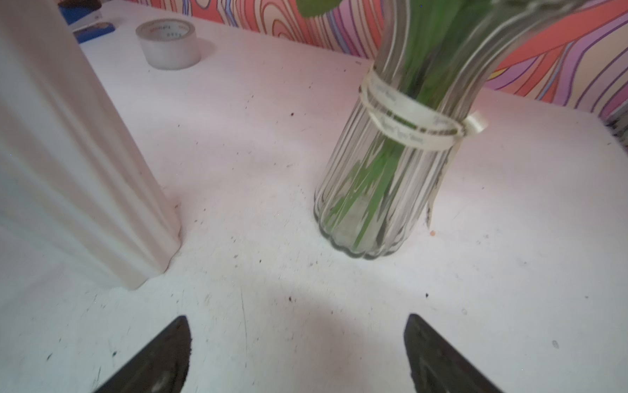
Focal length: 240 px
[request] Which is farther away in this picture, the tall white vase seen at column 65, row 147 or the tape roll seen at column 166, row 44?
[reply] That's the tape roll.
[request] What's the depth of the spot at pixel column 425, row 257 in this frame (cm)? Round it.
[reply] Looks like 26 centimeters.
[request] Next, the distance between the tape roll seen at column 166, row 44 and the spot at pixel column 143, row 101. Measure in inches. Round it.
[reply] Around 4 inches.
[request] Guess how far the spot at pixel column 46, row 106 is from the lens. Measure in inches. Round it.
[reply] I'd estimate 4 inches.
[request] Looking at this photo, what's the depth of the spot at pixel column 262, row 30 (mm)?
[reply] It's 578 millimeters away.
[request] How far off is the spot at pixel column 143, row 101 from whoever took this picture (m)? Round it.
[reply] I'd estimate 0.35 meters.
